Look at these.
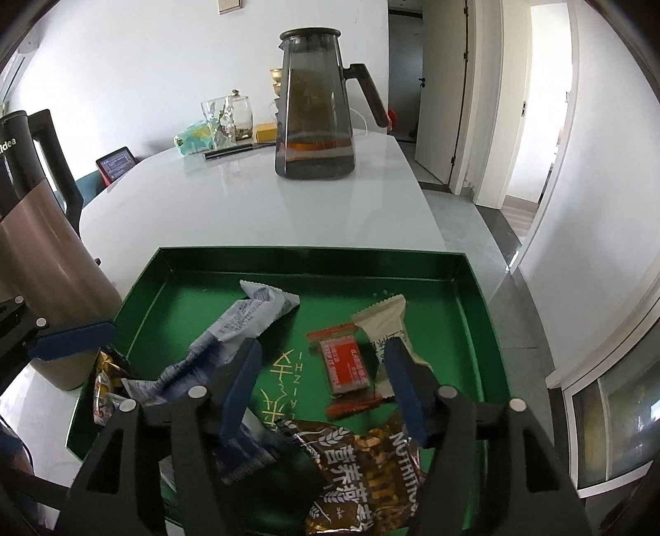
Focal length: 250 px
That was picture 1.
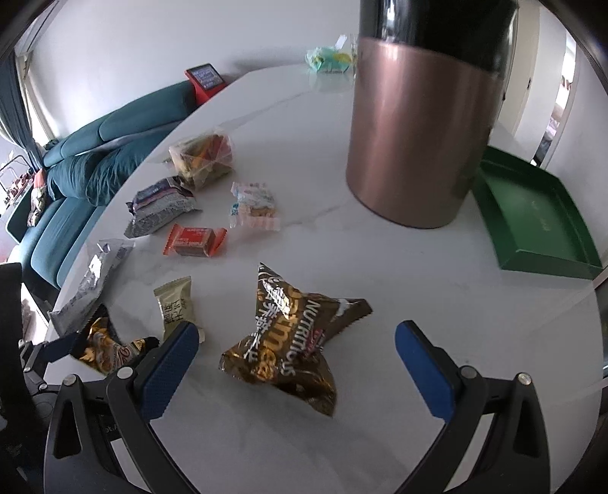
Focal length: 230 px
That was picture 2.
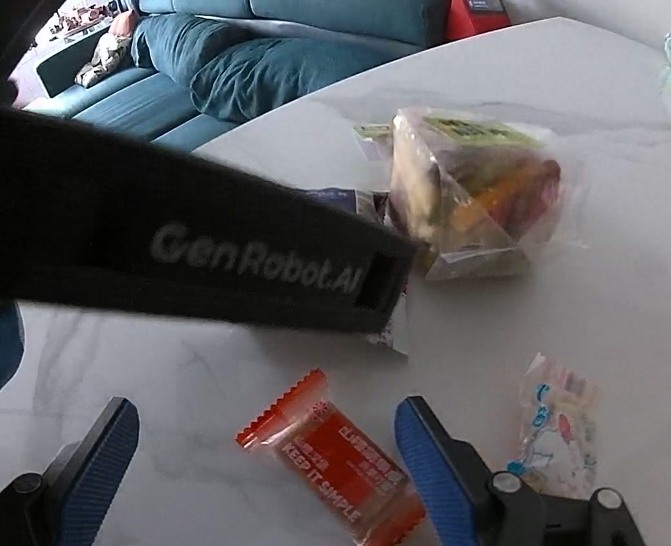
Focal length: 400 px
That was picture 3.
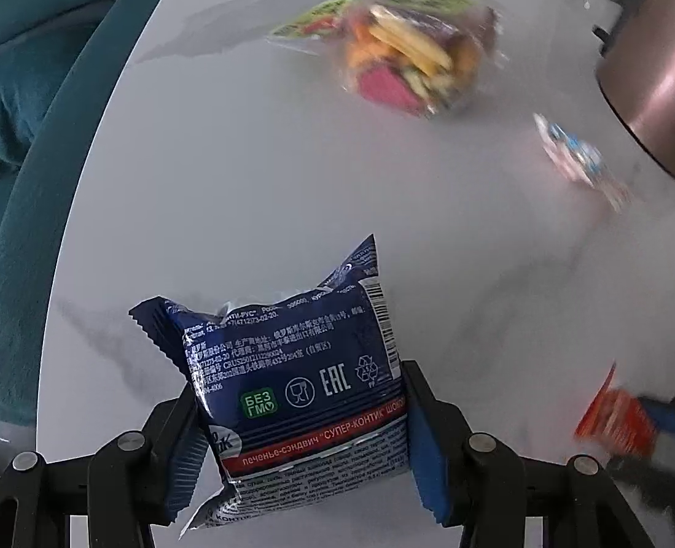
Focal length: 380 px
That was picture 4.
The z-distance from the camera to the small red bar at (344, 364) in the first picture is 0.151m.
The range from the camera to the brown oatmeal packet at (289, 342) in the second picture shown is 0.119m.
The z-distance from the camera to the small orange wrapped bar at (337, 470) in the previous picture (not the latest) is 0.104m.
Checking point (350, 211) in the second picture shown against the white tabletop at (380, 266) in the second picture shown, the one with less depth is the white tabletop at (380, 266) in the second picture shown.
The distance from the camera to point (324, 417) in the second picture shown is 0.132m.
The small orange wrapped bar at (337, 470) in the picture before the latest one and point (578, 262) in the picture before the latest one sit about 0.147m from each other.
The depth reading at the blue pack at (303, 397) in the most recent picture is 0.086m.
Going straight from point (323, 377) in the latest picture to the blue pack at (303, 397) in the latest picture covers 0.007m.
